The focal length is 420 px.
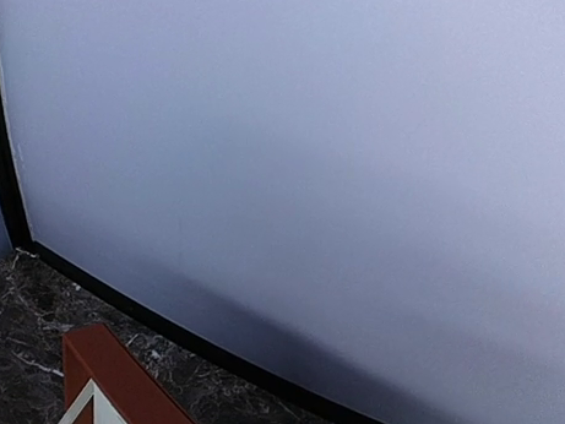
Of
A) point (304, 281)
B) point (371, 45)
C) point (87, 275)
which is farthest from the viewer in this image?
point (87, 275)

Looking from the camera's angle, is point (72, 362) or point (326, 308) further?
point (326, 308)

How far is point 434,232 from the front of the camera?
0.304 m

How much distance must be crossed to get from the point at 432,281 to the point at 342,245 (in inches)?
3.15

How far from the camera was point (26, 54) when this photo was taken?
435mm

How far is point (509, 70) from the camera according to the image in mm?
231

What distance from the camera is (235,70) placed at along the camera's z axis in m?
0.322

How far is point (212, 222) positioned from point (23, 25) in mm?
348

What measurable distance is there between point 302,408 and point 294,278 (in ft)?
0.499

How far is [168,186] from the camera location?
413 mm

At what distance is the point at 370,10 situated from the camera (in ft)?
0.840

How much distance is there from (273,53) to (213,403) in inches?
13.70

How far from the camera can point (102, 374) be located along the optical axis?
0.615 feet

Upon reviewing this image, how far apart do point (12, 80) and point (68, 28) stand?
0.522 ft

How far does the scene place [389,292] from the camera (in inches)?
13.58

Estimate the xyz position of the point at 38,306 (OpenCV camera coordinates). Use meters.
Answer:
(-0.324, 0.122, 0.483)

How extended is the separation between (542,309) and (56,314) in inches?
21.29

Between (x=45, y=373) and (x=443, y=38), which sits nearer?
(x=443, y=38)

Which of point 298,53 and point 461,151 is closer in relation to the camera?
point 461,151

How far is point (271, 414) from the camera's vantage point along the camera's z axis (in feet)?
1.340

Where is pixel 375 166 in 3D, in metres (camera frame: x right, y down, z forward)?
(0.069, -0.034, 0.305)

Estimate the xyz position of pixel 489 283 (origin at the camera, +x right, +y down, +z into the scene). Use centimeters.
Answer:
(16.2, 5.4, 29.8)

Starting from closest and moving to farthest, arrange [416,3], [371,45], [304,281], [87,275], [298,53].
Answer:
[416,3] → [371,45] → [298,53] → [304,281] → [87,275]
